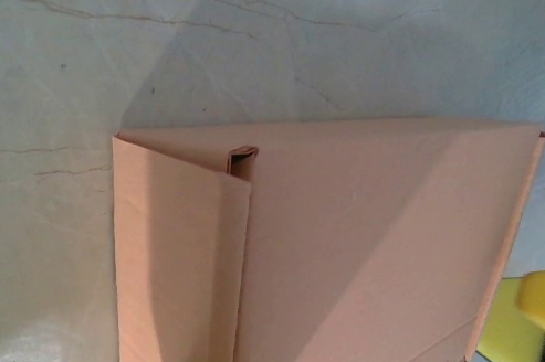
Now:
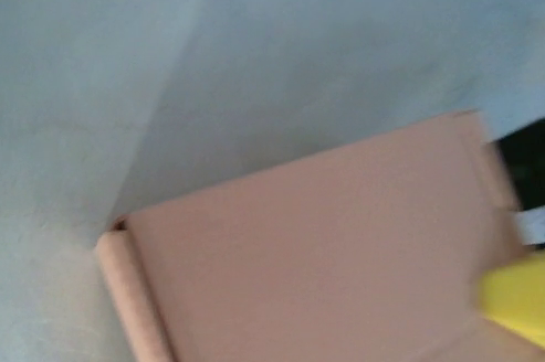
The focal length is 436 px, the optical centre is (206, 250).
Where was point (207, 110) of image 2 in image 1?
[257, 10]
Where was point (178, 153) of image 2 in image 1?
[209, 74]
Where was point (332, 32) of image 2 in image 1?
out of view
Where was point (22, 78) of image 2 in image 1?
out of view
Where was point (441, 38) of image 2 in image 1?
out of view
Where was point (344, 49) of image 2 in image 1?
out of view
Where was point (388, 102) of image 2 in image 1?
[478, 34]
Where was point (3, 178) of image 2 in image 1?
out of view
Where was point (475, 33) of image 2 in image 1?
out of view
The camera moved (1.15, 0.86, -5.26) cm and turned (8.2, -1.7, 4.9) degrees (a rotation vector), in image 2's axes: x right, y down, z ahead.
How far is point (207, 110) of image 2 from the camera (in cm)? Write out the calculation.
In image 1: (257, 10)
Lens distortion: small
With the camera's turn undone = (257, 10) rotated by (-8.2, 1.7, -4.9) degrees = (250, 81)
Parallax in x = 250 - 207 = 43 px
Pixels from centre = 250 - 206 = 44 px
Depth = (focal length * move right - pixels from centre * move ahead) / parallax = (436 * 1.15 - 44 * (-5.26)) / 43 = (501.4 - (-231.44)) / 43 = 732.84 / 43 = 17.0 cm
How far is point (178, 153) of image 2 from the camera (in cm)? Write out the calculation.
In image 1: (209, 74)
Lens distortion: small
With the camera's turn undone = (209, 74) rotated by (-8.2, 1.7, -4.9) degrees = (210, 143)
Parallax in x = 210 - 178 = 32 px
Pixels from centre = 210 - 206 = 4 px
Depth = (focal length * move right - pixels from centre * move ahead) / parallax = (436 * 1.15 - 4 * (-5.26)) / 32 = (501.4 - (-21.04)) / 32 = 522.44 / 32 = 16.3 cm
